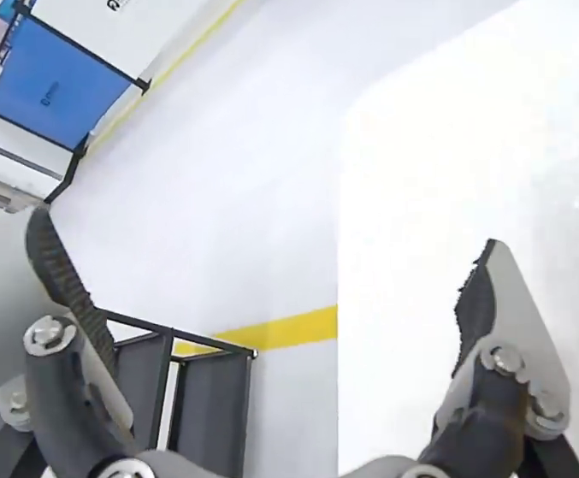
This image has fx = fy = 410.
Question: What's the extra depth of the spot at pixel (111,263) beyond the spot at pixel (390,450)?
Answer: 2.26 m

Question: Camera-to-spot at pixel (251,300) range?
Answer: 1.51 m

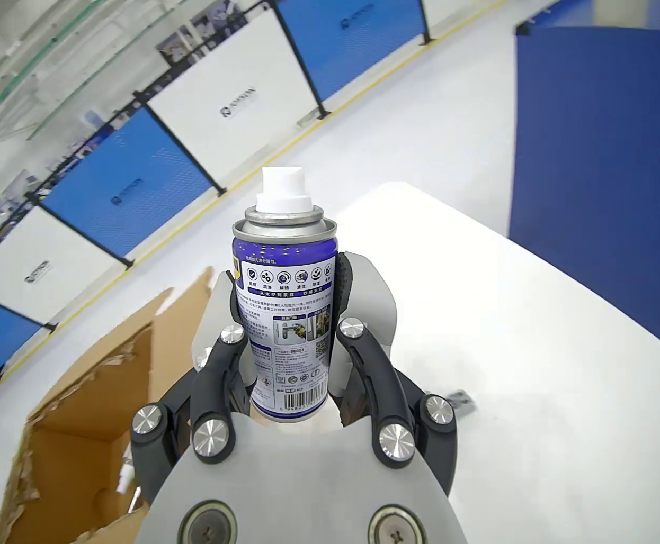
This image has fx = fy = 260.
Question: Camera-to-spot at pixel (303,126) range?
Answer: 2.65 m

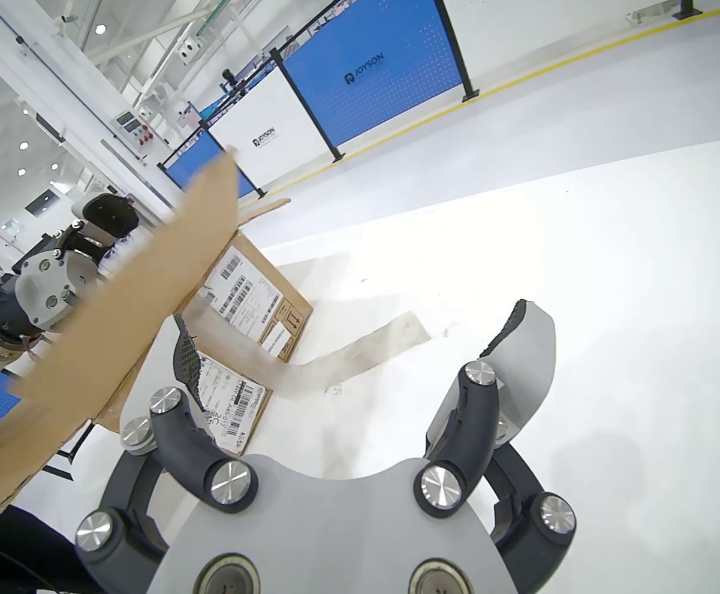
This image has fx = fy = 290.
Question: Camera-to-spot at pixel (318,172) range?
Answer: 3.19 m

